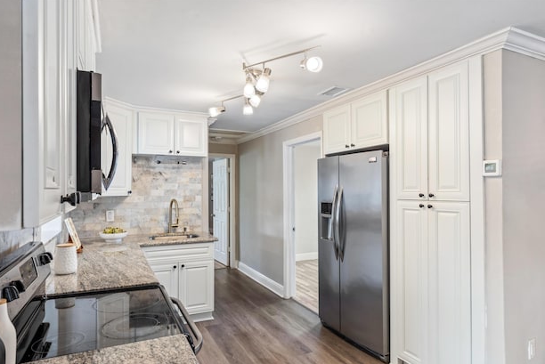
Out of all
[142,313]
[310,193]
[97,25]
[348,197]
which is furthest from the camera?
[310,193]

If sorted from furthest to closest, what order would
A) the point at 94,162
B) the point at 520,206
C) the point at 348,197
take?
the point at 348,197 → the point at 520,206 → the point at 94,162

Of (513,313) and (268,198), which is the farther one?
(268,198)

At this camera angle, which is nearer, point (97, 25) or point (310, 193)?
point (97, 25)

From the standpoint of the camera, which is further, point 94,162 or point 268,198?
point 268,198

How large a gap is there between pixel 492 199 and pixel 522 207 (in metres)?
0.24

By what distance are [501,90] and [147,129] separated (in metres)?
3.33

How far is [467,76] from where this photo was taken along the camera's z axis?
220 centimetres

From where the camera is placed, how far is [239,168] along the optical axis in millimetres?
5974

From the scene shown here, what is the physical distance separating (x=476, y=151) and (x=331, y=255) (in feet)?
5.38

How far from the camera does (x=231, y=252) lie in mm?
5994

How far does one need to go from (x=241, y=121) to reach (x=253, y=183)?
125 centimetres

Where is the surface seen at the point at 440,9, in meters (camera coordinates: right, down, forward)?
(0.85, -0.87, 1.72)

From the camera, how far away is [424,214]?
247 centimetres

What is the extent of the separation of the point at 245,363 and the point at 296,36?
98.2 inches

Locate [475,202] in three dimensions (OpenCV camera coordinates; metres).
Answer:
(1.28, 0.13, 2.12)

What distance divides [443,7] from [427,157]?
105 centimetres

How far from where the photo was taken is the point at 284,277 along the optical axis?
4.43 m

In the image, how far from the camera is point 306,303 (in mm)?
4170

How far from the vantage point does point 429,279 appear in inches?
95.4

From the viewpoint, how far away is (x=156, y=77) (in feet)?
9.15

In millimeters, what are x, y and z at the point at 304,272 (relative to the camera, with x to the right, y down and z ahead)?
(544, 1560, 5813)

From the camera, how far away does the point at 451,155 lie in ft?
7.50
